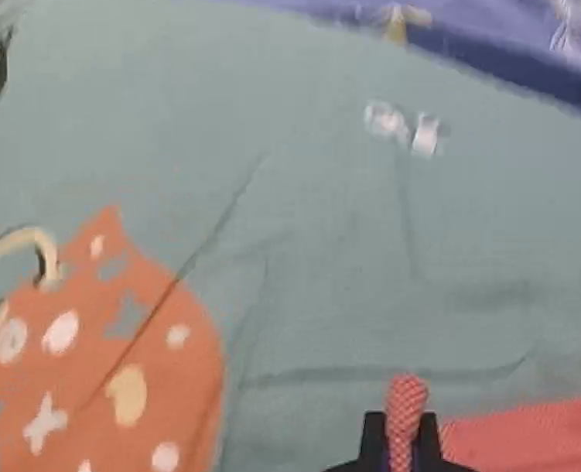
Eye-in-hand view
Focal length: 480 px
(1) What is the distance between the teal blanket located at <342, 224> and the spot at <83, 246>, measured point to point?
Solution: about 10.7 centimeters
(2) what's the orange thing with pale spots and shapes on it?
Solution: it looks like a patterned piece of orange fabric or a print on the cloth.
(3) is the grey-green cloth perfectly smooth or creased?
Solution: it's creased, with a few wrinkles running across it.
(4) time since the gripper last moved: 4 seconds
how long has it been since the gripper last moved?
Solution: 4 seconds
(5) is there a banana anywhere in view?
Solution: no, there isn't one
